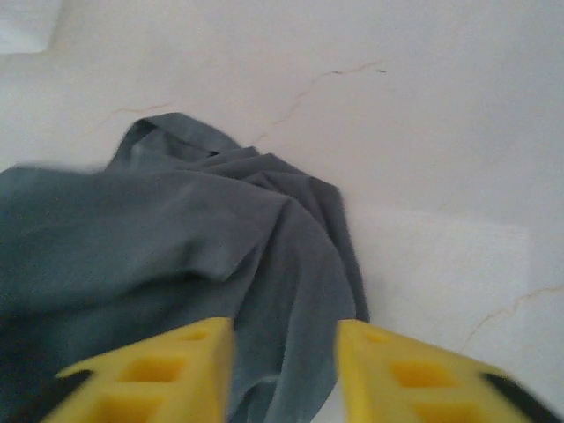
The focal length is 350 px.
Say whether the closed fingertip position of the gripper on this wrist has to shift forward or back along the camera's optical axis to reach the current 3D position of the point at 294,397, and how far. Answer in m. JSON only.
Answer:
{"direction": "forward", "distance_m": 0.125}

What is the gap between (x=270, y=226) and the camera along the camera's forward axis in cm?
22.5

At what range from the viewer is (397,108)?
1.053ft

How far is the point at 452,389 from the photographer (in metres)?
0.060

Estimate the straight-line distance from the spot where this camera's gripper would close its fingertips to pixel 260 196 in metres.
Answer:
0.145

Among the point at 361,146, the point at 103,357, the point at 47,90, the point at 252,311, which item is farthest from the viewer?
the point at 47,90

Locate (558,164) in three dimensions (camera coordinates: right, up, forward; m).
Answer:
(0.226, 0.038, 0.278)

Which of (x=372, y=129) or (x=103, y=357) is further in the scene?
(x=372, y=129)

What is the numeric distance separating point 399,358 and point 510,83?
323 mm

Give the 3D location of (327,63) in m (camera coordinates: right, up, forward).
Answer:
(0.048, 0.150, 0.348)

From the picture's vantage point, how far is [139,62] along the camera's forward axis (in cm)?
41.0

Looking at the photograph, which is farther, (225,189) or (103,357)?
(225,189)

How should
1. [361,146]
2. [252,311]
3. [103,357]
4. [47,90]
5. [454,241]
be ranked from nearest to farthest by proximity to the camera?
[103,357], [252,311], [454,241], [361,146], [47,90]

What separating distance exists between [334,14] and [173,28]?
190 mm

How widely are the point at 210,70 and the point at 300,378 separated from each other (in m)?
0.322

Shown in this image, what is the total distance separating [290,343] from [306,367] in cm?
2.0

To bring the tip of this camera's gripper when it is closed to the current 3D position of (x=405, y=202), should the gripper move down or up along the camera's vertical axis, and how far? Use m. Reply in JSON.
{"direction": "up", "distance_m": 0.042}

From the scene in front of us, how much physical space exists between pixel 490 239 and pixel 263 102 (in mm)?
244

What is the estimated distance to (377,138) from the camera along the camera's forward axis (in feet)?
1.048

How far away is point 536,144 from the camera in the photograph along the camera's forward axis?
0.935ft

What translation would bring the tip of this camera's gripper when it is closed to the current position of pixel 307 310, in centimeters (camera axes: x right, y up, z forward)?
(1.6, -3.1, 13.1)

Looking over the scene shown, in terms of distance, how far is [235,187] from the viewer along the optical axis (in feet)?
0.739

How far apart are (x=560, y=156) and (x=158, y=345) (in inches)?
13.18

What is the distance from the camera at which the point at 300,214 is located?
23.9cm

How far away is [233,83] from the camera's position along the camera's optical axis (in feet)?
1.216

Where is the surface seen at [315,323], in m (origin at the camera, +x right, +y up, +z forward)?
(0.023, -0.074, 0.226)

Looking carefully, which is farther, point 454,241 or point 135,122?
point 135,122
